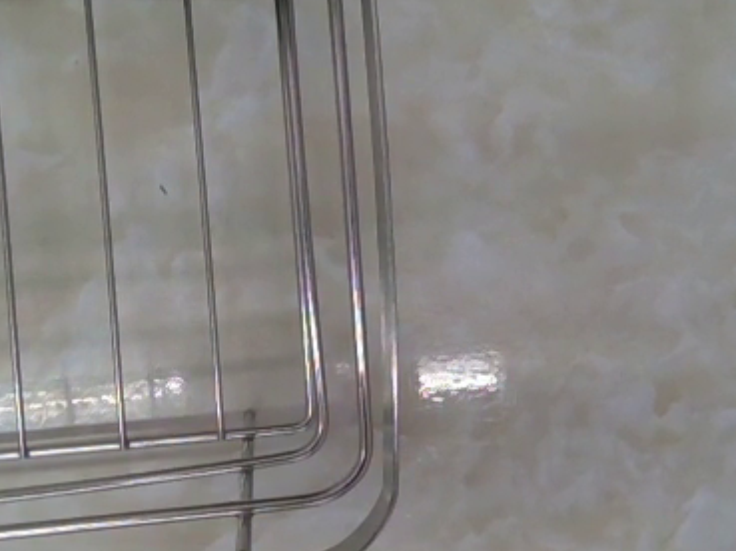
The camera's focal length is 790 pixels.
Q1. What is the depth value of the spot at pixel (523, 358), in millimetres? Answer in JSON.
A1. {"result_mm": 280}

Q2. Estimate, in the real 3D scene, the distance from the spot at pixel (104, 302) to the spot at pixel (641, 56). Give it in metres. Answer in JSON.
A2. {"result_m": 0.210}

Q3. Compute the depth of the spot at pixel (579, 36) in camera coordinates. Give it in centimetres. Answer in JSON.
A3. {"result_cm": 28.7}

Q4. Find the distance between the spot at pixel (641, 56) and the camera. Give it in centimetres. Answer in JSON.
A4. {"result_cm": 29.0}

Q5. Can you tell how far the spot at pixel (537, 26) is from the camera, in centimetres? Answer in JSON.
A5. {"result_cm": 28.6}

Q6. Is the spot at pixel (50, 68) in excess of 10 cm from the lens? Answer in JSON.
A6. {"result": true}

